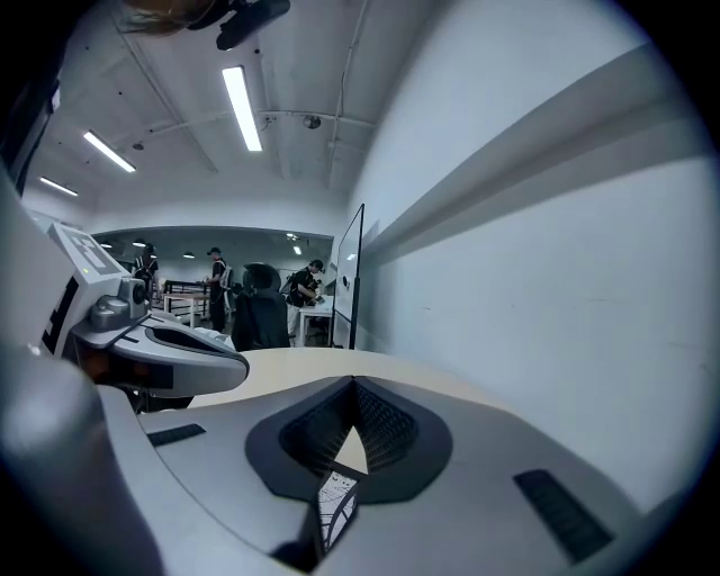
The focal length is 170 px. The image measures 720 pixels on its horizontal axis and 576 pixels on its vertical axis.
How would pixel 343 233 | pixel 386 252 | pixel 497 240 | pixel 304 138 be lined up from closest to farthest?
pixel 497 240
pixel 386 252
pixel 304 138
pixel 343 233

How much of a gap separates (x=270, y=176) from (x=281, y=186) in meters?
0.322

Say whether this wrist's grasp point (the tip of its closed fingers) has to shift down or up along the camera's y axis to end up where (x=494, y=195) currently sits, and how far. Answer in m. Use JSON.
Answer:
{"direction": "up", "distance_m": 0.379}

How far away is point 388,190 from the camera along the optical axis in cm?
106.8

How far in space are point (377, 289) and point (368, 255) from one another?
0.606 meters

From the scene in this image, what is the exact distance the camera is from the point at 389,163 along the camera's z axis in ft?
3.521

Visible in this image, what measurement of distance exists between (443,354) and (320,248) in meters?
4.309

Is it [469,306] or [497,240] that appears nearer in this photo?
[497,240]

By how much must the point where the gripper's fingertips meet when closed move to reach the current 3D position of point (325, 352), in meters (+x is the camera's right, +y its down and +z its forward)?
(-0.164, 0.277, 0.697)

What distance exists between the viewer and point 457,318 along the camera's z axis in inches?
25.18

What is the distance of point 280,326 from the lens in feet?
2.649

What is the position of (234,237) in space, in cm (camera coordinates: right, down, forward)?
(-354.9, -137.9, 405.6)

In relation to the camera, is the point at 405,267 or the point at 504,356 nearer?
the point at 504,356

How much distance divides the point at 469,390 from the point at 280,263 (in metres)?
4.839

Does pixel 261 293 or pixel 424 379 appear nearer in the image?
pixel 424 379

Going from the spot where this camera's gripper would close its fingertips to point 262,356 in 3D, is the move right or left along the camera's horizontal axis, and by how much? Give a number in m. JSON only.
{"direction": "left", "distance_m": 0.411}

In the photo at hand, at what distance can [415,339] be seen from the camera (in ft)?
3.063

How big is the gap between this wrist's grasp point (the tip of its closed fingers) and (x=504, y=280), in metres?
0.577

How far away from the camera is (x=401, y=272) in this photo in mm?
1189

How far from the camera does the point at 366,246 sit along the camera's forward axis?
1.559 metres

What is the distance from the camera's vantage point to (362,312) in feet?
6.942

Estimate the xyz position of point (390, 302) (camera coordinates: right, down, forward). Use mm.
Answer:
(245, 123, 1324)

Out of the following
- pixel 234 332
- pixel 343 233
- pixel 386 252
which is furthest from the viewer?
pixel 343 233

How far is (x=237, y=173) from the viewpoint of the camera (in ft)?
8.153

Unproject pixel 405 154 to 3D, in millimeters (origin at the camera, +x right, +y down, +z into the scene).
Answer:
(269, -780, 833)

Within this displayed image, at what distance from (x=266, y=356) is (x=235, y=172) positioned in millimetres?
3691

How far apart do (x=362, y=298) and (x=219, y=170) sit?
12.403ft
